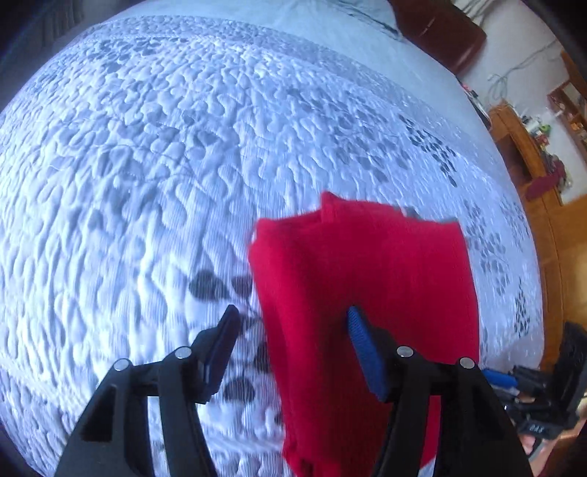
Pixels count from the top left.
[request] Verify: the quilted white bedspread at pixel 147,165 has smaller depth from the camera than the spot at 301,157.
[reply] Yes.
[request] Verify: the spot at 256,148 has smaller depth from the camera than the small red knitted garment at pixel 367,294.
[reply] No.
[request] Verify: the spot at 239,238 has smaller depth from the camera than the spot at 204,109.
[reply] Yes.
